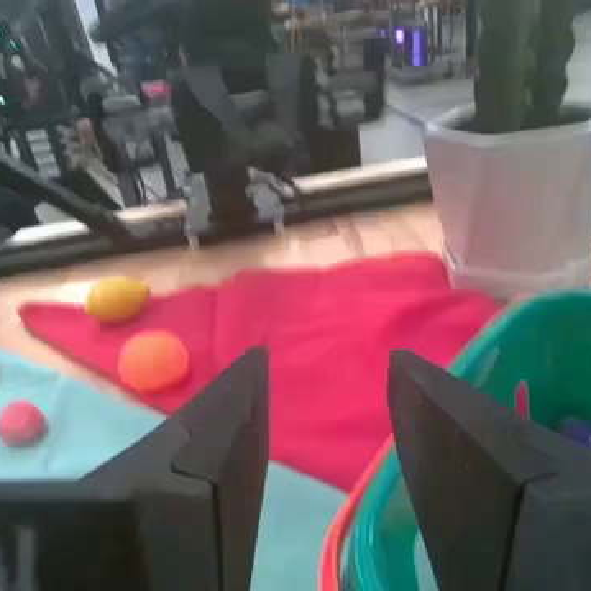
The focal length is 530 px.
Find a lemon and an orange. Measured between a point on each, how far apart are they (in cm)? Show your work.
Lemon: pixel (117, 296), depth ≈ 49.8 cm
Orange: pixel (155, 355), depth ≈ 40.2 cm
Difference across the image ≈ 7.3 cm
Depth difference = 49.8 - 40.2 = 9.6 cm
Straight-line distance = √(difference across the image² + depth difference²) = √(7.3² + 9.6²) = 12.1 cm
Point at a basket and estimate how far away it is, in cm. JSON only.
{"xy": [585, 339], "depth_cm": 27.7}
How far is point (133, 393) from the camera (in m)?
0.406
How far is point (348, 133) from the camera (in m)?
0.380
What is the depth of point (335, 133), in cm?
36.7
